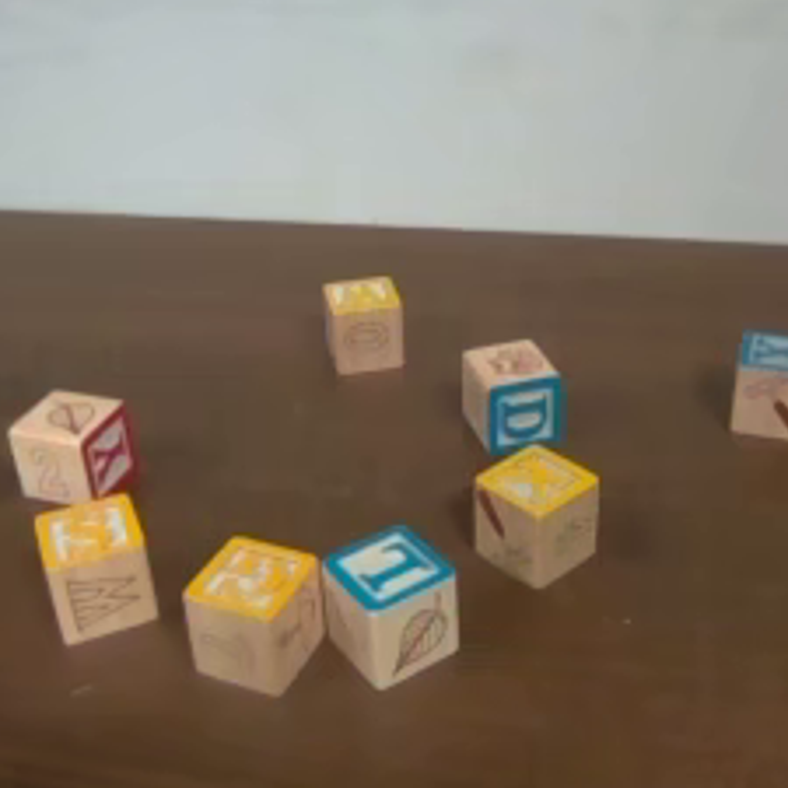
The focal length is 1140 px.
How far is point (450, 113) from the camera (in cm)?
61.5
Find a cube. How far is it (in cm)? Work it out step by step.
Pixel: (386, 579)
Opposite edges: (361, 543), (422, 666)
Span in the image = √((422 - 361)² + (666 - 543)²) = 137 px
Actual span ≈ 4.1 cm
Depth = focal length × actual span / span in the image = 1140 × 4.1 / 137 = 34.1 cm
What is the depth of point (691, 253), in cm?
60.9
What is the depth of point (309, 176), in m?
0.646
